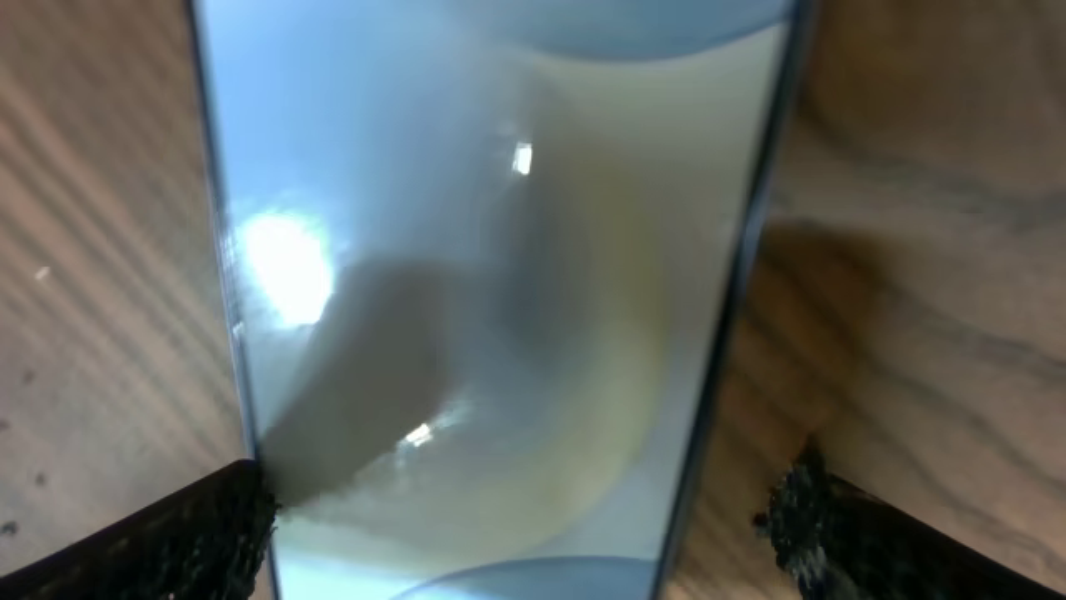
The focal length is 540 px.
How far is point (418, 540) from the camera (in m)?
0.101
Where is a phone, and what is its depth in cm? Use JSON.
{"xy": [490, 157], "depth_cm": 7.8}
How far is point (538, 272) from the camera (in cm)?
8.3
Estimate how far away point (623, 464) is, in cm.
9.5
